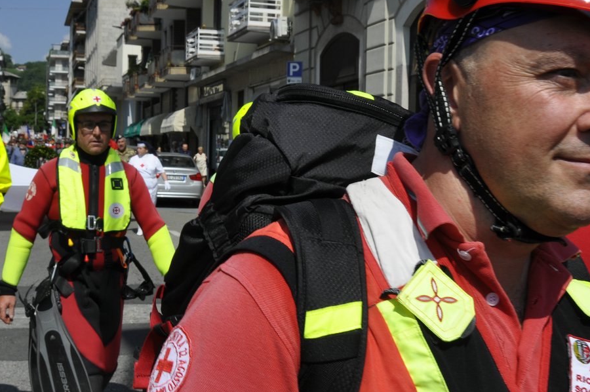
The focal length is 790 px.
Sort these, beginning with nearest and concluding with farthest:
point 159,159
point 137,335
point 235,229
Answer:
point 235,229, point 137,335, point 159,159

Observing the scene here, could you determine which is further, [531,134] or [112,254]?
[112,254]

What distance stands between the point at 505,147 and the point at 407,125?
12.1 inches

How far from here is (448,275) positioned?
4.26 ft

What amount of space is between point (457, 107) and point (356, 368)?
1.65ft

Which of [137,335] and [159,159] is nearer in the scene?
[137,335]

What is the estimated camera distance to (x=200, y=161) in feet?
87.8

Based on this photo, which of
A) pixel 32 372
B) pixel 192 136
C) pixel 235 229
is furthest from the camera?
pixel 192 136

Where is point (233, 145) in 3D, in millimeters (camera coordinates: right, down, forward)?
(-122, -101, 1570)

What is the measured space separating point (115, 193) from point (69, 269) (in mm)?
510

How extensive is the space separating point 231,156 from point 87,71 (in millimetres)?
71267

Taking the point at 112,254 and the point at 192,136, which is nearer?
the point at 112,254

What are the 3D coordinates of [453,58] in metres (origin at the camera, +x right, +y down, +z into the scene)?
(0.28, -0.24, 1.39)

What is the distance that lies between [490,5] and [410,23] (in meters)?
14.6

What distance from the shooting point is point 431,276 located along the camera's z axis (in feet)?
4.09

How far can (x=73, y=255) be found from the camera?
14.1ft

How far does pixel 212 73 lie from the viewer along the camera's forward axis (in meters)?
31.7

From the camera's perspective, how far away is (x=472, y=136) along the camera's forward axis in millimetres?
1353

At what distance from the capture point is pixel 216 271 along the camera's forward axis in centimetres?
120

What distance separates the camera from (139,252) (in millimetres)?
12322

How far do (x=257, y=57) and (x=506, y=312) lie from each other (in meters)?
24.8

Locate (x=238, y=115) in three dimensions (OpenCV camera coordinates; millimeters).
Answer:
(-189, -269, 2620)

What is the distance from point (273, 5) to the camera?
25.0 m
